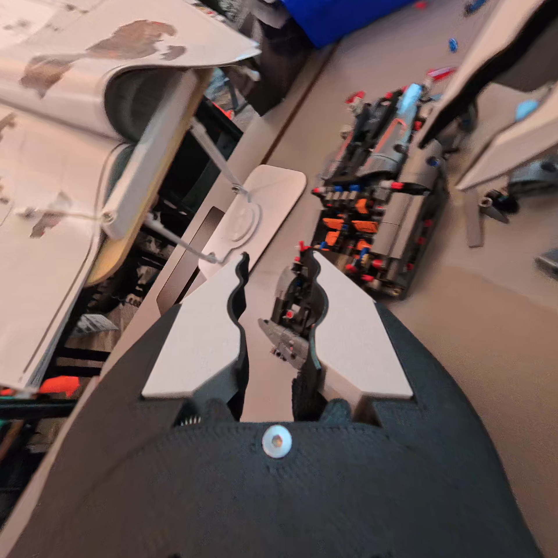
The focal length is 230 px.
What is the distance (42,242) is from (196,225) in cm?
32.9

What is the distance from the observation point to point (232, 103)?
2.979 m

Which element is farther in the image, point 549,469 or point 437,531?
point 549,469

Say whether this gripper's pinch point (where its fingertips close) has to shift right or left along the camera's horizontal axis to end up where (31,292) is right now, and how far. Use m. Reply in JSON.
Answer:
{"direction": "left", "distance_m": 0.230}

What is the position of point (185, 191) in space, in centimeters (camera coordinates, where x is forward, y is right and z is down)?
(112.7, -45.0, -42.3)

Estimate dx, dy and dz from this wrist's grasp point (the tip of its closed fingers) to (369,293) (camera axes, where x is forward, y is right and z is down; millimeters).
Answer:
(62, 82, 28)

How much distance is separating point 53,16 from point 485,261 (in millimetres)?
535

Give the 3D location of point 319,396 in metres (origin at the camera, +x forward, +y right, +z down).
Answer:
(0.206, 0.036, 0.104)

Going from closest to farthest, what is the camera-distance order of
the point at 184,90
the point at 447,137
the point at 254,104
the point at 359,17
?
1. the point at 447,137
2. the point at 184,90
3. the point at 359,17
4. the point at 254,104

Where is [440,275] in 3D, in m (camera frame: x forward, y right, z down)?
(0.183, 0.126, -0.003)

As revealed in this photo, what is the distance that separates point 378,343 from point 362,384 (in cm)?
1.7

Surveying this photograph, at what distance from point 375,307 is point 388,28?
0.450 metres

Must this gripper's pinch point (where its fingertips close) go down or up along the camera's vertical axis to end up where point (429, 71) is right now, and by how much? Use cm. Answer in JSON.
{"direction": "up", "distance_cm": 21.3}

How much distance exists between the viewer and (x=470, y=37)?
0.782ft

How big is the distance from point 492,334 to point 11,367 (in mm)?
372

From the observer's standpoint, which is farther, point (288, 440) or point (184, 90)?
point (184, 90)

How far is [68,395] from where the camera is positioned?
124.19 inches

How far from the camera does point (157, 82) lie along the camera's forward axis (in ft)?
0.811

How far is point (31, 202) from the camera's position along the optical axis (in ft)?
0.761

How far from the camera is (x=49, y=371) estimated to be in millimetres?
1780

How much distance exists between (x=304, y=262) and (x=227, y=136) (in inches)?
46.33

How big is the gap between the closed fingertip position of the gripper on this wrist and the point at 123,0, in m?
0.412

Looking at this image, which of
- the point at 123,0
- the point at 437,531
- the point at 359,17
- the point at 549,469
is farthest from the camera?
the point at 359,17

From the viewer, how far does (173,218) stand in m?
1.889

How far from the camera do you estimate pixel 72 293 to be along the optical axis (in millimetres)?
221

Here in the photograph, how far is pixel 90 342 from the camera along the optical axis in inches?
136.36

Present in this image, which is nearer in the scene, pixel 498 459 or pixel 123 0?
pixel 498 459
